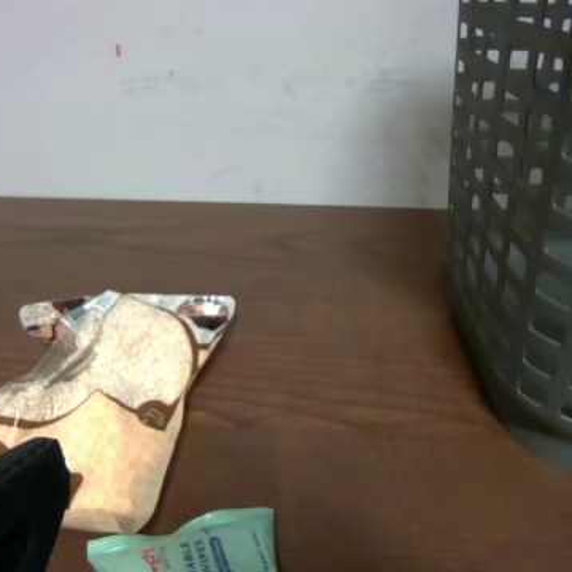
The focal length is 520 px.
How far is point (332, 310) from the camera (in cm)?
43.4
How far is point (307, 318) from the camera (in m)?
0.424
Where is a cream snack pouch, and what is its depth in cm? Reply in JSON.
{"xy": [96, 399], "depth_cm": 30.9}
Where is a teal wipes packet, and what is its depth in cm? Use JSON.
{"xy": [223, 542], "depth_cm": 22.6}
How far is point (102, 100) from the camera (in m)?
0.556
